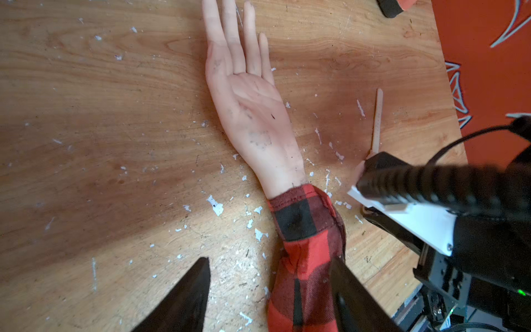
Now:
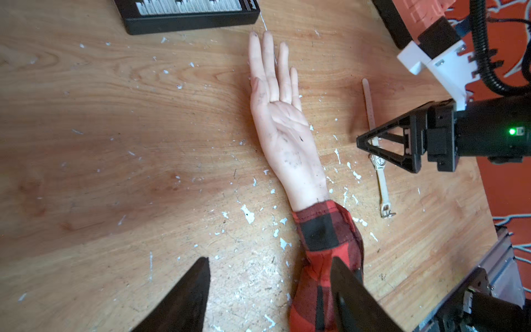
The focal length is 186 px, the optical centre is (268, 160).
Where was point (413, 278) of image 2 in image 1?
[399, 257]
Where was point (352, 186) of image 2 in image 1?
[335, 167]
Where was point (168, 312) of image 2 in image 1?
on the gripper
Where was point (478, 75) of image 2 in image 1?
moved
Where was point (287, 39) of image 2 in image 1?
[256, 2]
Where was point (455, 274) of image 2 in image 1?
hidden
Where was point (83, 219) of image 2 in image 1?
out of view
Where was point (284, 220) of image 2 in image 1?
[258, 209]
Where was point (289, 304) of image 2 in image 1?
[267, 298]
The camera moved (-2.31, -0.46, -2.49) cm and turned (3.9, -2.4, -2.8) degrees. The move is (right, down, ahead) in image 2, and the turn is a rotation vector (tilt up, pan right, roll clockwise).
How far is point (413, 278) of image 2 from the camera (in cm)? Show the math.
Same point in image 1: (399, 257)
Lens distortion: small, but non-square pixels can throw off triangulation
Depth by eye ≈ 30.4 cm
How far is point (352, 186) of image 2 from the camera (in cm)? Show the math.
Same point in image 1: (335, 167)
Lens distortion: small
Without the rotation = (335, 167) rotated by (-3.9, 2.4, 2.8) degrees = (344, 183)
Parallax in x = 344 − 352 = -8 px, too small to triangulate
Depth by eye ≈ 27.3 cm
